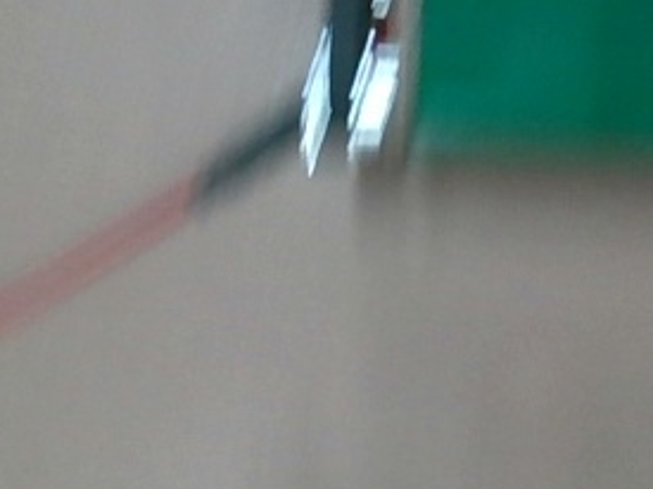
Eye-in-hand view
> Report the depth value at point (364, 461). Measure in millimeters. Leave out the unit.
316
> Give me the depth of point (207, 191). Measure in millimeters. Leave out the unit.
314
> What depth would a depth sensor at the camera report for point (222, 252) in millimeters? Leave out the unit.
316
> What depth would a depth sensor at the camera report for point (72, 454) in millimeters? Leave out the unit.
324
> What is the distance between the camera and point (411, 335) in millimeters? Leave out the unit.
312
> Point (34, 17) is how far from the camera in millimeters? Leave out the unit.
316
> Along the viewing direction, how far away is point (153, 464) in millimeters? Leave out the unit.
322
